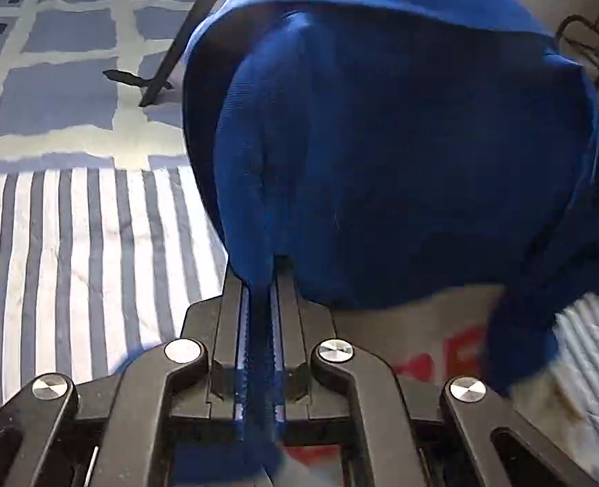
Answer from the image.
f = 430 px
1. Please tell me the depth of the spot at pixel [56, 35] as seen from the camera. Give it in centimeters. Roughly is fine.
40 cm
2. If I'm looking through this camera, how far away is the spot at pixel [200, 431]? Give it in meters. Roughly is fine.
0.07 m
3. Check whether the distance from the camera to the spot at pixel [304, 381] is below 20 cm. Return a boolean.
True
